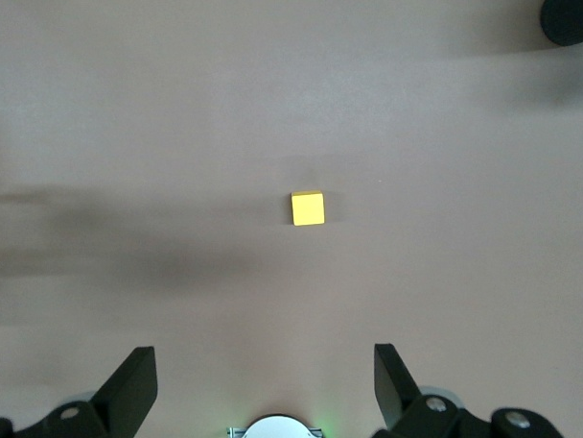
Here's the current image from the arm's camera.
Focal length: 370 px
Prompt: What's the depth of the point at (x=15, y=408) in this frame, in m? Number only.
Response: 0.728

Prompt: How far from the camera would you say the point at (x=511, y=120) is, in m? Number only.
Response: 0.617

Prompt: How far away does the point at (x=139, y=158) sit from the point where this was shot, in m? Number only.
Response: 0.626

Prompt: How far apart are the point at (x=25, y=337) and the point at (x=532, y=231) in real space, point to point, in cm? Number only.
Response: 95.6

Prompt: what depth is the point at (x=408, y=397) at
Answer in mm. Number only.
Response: 115

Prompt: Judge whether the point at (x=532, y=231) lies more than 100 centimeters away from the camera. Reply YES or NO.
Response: NO.

